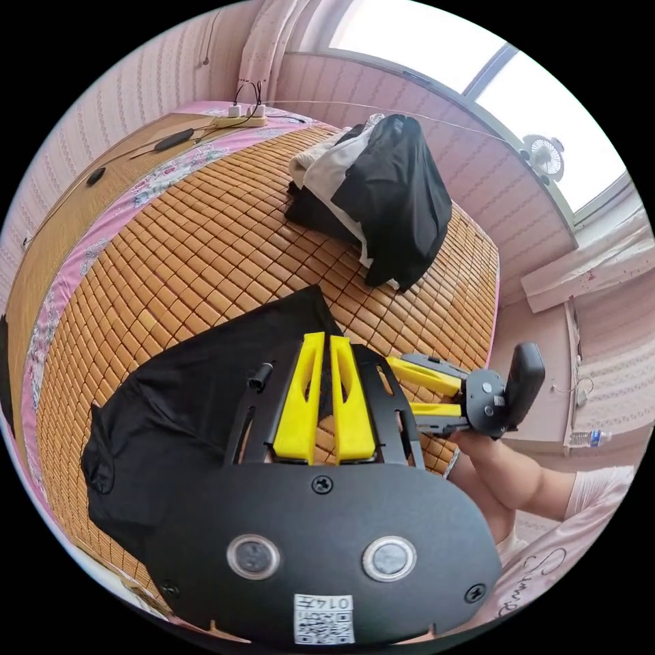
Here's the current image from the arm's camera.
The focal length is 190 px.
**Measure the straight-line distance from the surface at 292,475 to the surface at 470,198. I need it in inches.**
55.7 inches

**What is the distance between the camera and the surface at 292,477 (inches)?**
1.8 inches

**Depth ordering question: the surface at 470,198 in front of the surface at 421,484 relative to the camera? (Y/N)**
N

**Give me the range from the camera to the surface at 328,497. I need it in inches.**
1.6 inches

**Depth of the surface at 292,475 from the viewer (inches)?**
1.8 inches

